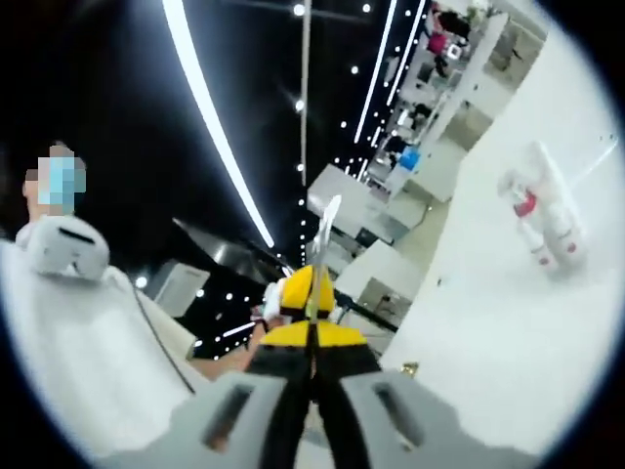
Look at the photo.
What is the distance between the camera and the surface at (332, 90) (m)?
3.31m
Tell me: the surface at (212, 170) or the surface at (342, 180), which is nearer the camera?
The surface at (212, 170)
How much more distant from the viewpoint is the surface at (397, 233) than the surface at (480, 232) (m)?
3.86m
which one closer to camera, the surface at (168, 147) or the surface at (448, 374)?
The surface at (448, 374)
What distance separates the surface at (397, 233) from the surface at (168, 147) (m)?
4.40m
